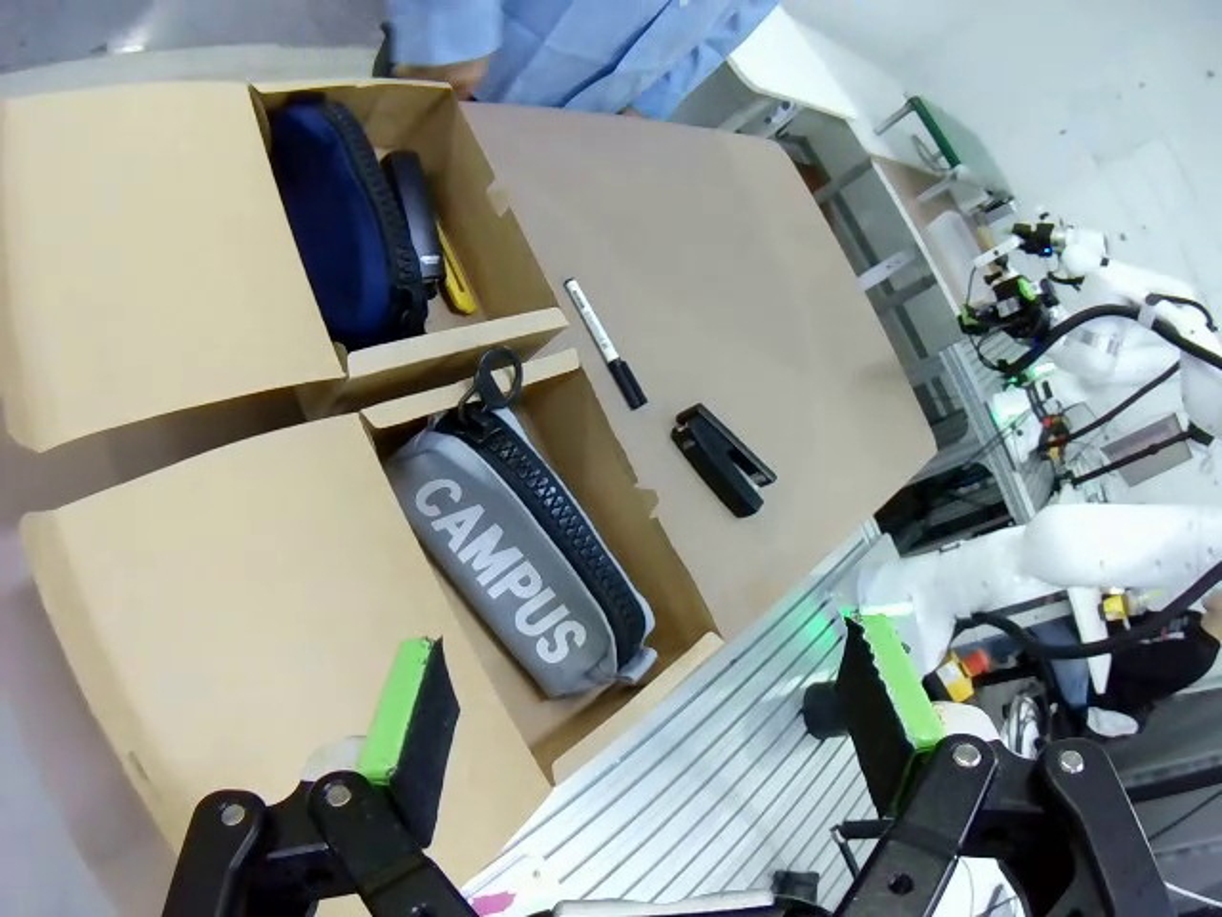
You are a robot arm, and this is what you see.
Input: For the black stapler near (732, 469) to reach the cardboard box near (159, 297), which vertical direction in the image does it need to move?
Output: Up.
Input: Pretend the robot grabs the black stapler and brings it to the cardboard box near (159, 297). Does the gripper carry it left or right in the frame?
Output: Left.
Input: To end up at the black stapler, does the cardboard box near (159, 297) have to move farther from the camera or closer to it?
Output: Farther.
